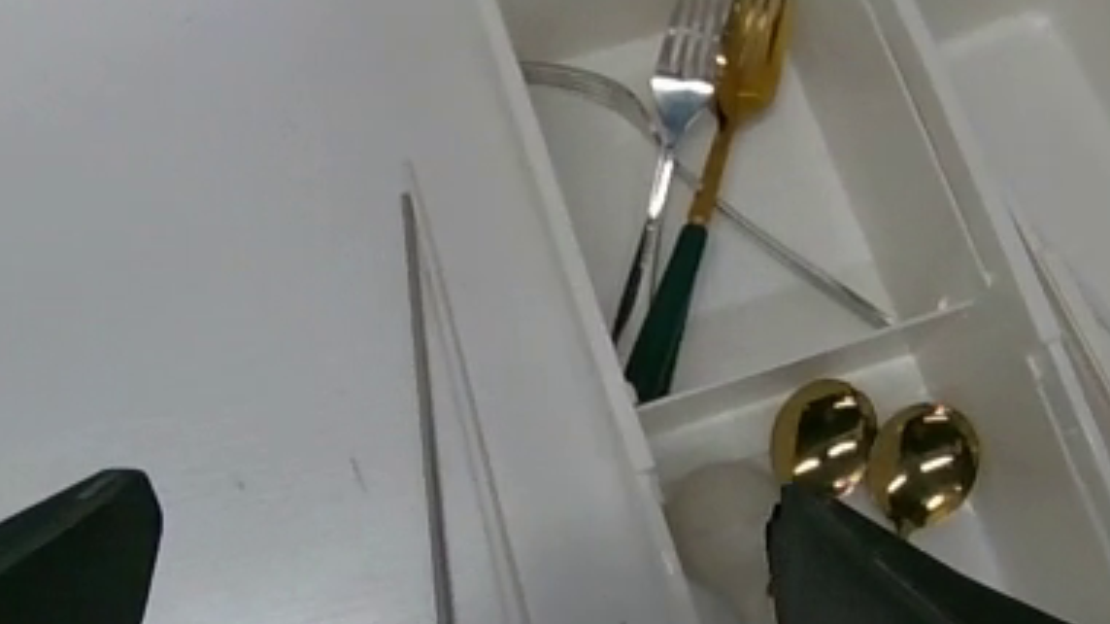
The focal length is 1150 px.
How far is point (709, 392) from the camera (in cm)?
39.4
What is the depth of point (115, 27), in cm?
48.5
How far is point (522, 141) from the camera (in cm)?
38.2
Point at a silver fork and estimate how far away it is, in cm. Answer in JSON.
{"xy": [686, 74], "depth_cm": 45.5}
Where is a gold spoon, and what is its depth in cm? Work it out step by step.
Location: (925, 459)
Opposite edges: (876, 494), (974, 431)
Size in pixels = √((974 - 876)² + (494 - 431)²) = 117 px
Physical size ≈ 4.1 cm
Depth = focal length · physical size / size in pixels = 1150 · 4.1 / 117 = 40.3 cm
